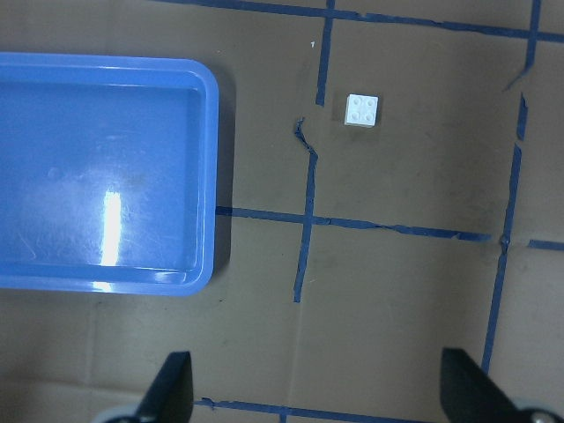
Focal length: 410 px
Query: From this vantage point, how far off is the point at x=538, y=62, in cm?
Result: 47.2cm
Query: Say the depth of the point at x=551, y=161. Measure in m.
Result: 0.480m
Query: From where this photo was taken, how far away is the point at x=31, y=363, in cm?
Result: 50.5cm
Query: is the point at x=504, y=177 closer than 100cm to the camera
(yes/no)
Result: yes
